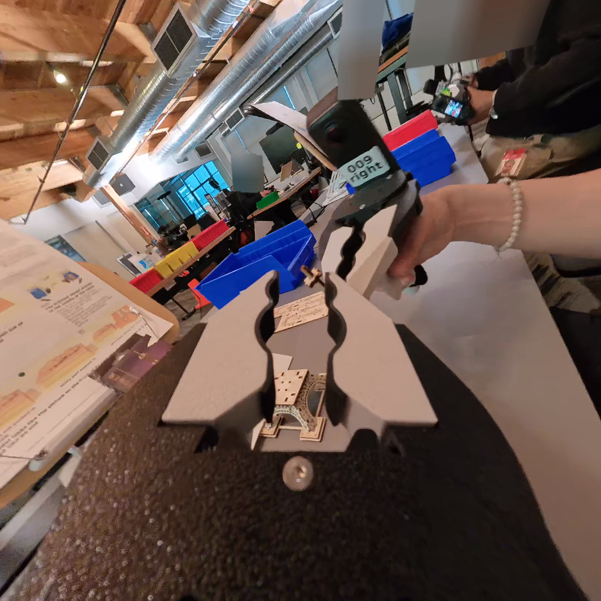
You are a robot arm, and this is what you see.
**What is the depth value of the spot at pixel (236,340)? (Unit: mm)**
Approx. 87 millimetres.

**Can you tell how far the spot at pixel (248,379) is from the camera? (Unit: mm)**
Approx. 74 millimetres.

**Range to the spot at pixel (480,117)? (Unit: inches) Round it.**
Approx. 31 inches.

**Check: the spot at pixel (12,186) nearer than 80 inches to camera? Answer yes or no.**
No.

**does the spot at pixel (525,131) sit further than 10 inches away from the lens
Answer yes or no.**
Yes.

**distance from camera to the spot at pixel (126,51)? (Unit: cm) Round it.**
Approx. 333 centimetres.

